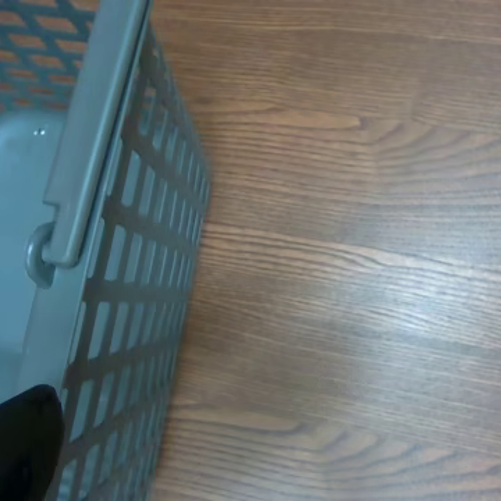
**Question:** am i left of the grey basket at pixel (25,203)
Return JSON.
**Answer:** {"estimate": false}

